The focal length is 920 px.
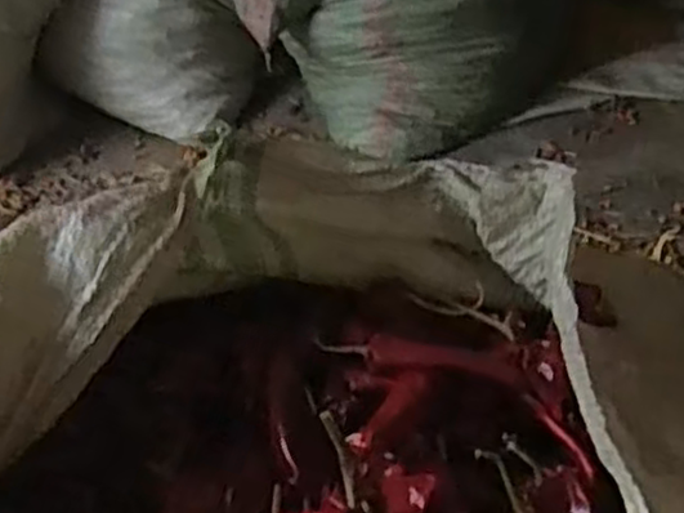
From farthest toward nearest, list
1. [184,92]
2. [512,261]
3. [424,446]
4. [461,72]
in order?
[184,92] > [461,72] > [512,261] > [424,446]

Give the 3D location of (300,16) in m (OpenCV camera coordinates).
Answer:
(-0.076, -0.447, 1.708)

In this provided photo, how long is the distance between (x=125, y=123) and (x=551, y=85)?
886 millimetres

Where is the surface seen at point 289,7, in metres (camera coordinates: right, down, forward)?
(-0.096, -0.459, 1.693)

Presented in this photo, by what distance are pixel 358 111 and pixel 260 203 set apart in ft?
3.85

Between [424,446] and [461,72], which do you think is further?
[461,72]

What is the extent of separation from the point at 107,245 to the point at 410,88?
4.143 ft

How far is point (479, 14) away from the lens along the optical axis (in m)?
1.61

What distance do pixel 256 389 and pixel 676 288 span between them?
25.0 cm

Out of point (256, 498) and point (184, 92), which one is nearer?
point (256, 498)

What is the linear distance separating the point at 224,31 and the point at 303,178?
4.622 ft

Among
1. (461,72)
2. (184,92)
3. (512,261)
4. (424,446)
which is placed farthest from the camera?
(184,92)

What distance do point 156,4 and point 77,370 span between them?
4.892 feet

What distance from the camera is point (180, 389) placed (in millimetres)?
517

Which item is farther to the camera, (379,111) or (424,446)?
(379,111)

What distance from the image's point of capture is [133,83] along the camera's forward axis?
1872mm

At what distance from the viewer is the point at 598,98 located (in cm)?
178.7

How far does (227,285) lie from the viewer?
532 mm

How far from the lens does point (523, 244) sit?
54.1 centimetres

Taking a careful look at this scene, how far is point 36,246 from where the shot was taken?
0.48 metres

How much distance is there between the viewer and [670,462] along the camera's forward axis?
1.204 feet

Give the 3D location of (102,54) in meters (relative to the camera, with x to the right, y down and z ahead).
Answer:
(-0.470, -0.398, 1.846)

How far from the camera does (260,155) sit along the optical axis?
57.5 cm
